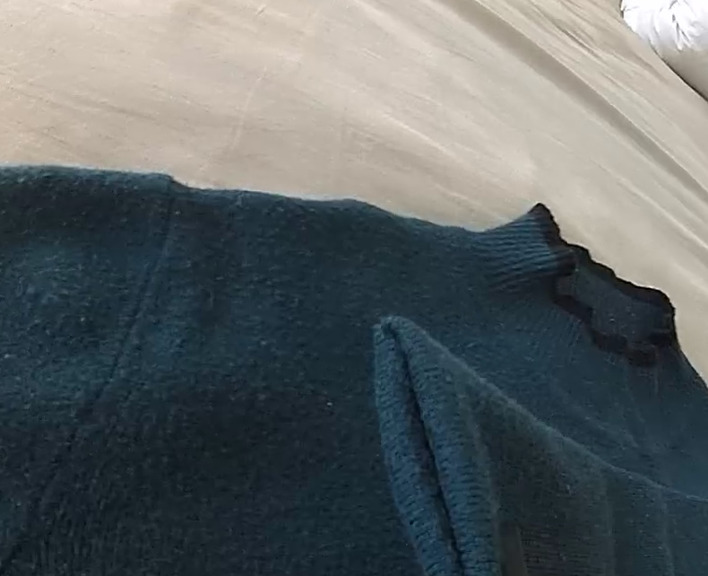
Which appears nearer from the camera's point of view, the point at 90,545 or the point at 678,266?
the point at 90,545

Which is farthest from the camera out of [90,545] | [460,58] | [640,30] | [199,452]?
[640,30]

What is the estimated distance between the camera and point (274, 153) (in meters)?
0.229

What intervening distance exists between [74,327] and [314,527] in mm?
84

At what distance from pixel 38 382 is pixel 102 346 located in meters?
0.021

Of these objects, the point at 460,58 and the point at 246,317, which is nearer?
the point at 246,317

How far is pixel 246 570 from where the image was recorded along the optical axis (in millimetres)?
124

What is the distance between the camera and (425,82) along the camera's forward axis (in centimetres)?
33.3

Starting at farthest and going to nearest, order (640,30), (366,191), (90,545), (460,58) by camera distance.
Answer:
1. (640,30)
2. (460,58)
3. (366,191)
4. (90,545)

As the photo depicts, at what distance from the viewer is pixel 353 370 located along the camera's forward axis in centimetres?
16.8

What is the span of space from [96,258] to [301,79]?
161mm

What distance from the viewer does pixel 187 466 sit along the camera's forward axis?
132mm

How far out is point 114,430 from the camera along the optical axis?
0.414ft

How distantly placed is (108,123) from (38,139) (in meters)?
0.030

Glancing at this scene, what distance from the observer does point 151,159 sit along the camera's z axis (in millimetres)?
195

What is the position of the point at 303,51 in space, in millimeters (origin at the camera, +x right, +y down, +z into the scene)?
(-33, -130, 283)

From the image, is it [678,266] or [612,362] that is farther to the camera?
[678,266]

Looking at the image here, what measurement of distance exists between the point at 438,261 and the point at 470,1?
38.5 cm

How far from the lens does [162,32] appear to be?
0.237m

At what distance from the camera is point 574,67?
1.752 feet

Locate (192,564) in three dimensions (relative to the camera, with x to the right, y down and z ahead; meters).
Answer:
(-0.043, 0.065, 0.119)

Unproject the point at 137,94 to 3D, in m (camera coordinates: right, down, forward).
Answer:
(-0.093, -0.083, 0.209)

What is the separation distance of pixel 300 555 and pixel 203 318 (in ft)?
0.234
